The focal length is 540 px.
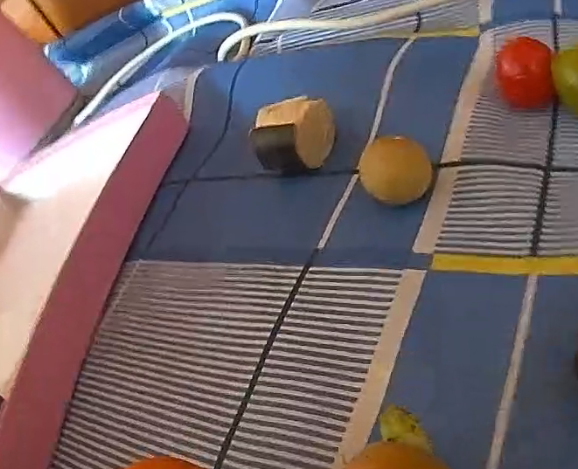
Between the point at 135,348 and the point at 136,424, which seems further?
the point at 135,348

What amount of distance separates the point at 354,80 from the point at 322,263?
0.382ft

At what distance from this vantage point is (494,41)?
241 mm

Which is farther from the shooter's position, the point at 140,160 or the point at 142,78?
the point at 142,78

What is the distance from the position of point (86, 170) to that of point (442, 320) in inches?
10.98

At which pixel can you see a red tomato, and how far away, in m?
(525, 71), 0.191 m

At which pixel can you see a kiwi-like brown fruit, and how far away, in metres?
(396, 169), 0.187 metres

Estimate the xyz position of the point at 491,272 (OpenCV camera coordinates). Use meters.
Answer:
(0.061, 0.010, 0.156)

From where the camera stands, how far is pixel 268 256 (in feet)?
0.680

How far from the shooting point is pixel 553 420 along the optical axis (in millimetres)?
114

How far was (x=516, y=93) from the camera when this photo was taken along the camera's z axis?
19.8 centimetres

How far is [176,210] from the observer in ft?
0.863

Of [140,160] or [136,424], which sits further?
[140,160]

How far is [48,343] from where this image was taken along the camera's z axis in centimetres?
19.7

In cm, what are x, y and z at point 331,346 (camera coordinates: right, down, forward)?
(1.3, 3.5, 16.4)

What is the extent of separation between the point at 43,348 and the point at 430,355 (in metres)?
0.147

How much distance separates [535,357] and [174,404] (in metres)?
0.118

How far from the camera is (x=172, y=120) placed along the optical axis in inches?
11.89

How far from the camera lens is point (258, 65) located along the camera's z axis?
0.303m
